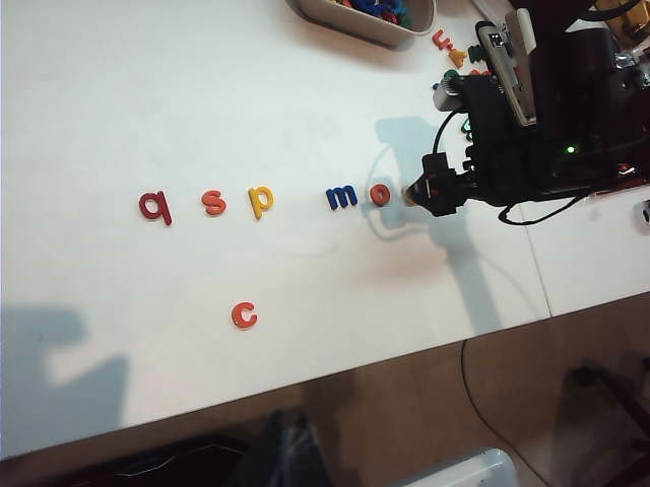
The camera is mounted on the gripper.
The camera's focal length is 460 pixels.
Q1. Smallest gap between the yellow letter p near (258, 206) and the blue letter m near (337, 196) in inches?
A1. 2.4 inches

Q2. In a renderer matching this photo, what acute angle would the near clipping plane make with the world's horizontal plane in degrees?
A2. 29°

